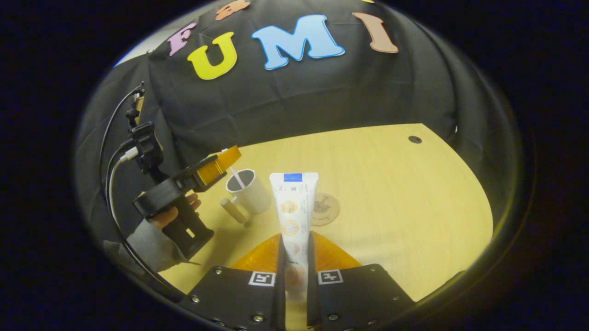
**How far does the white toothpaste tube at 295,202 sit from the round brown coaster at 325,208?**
roughly 22.8 cm

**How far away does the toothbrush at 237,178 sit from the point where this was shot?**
roughly 33.0 cm

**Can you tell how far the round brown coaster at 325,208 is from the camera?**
roughly 31.7 cm

